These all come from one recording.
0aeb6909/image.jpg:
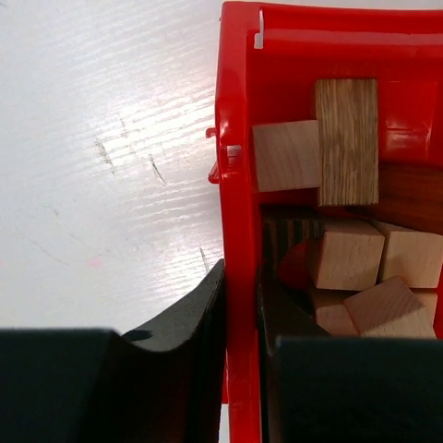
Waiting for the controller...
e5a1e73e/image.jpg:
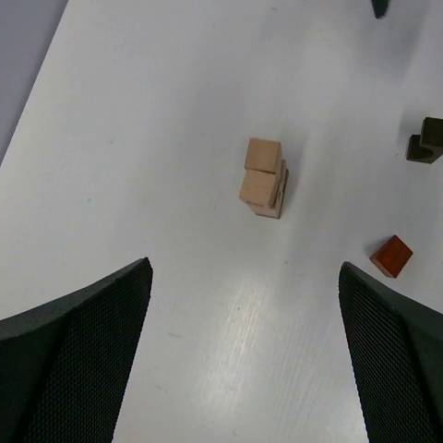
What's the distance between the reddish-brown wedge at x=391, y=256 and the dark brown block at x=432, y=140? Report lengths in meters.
0.127

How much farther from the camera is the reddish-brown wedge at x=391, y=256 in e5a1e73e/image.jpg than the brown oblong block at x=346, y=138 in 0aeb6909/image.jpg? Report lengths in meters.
0.235

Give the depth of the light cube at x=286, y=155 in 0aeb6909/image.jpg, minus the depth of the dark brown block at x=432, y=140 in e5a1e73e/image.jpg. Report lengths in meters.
-0.212

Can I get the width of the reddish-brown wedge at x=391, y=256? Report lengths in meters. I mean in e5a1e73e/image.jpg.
0.032

